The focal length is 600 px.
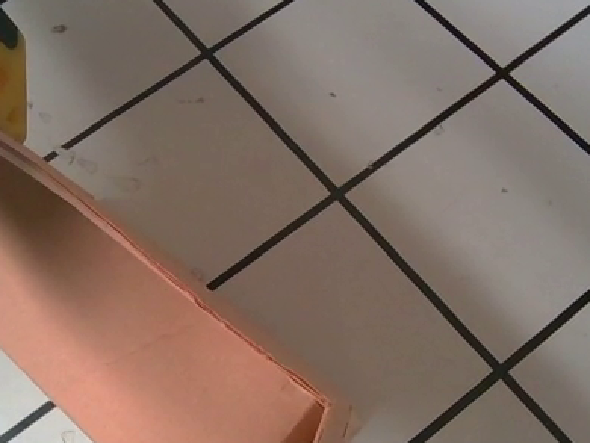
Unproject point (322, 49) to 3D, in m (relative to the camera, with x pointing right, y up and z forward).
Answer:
(0.013, 0.083, 0.300)

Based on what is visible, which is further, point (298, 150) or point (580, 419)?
point (298, 150)

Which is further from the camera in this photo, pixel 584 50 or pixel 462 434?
pixel 584 50

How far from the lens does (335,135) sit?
279 millimetres

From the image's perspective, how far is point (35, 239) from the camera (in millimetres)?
144

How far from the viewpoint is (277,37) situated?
0.304 meters

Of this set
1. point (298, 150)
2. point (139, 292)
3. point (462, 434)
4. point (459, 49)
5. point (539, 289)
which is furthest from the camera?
point (459, 49)

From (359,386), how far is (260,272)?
0.062 m

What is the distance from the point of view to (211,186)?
0.270 meters

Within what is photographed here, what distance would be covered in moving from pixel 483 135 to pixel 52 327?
0.208 metres

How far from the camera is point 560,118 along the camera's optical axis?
0.917 feet

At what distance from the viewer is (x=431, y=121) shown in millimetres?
281

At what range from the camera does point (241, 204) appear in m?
0.266

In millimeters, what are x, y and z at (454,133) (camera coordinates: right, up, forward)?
(72, 39, 278)

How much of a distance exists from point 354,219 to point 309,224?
2.0cm

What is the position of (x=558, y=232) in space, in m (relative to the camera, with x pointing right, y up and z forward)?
(0.111, -0.005, 0.256)

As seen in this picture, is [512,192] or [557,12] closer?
[512,192]

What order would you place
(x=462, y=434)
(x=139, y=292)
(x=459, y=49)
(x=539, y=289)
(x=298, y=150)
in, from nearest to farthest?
1. (x=139, y=292)
2. (x=462, y=434)
3. (x=539, y=289)
4. (x=298, y=150)
5. (x=459, y=49)

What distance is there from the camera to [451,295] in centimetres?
24.6

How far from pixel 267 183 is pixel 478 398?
12.6 centimetres

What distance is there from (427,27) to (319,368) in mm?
176

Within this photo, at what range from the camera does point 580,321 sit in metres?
0.240

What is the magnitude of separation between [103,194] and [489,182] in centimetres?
17.2
